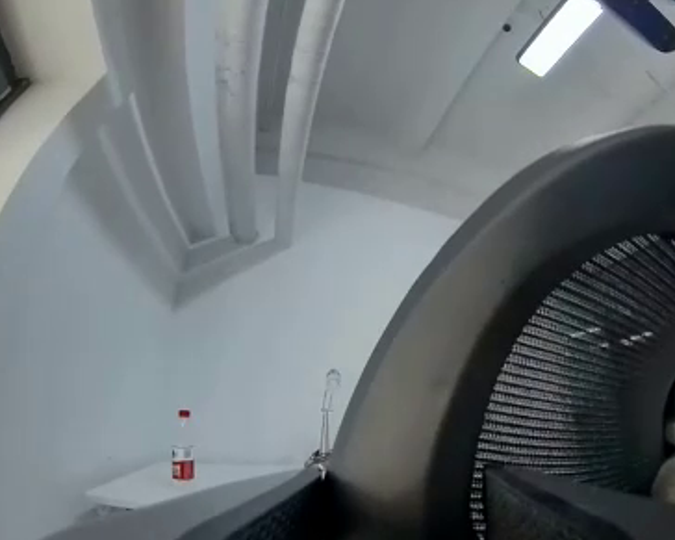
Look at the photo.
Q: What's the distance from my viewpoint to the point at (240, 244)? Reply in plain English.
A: Looks like 1.55 meters.
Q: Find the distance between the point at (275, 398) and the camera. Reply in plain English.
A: The camera is 1.20 meters from the point at (275, 398).
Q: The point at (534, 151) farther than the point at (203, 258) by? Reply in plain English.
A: Approximately 0.88 meters.
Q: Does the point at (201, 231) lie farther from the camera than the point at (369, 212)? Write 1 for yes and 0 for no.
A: 0
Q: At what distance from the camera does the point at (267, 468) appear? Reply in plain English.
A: I'd estimate 0.96 meters.
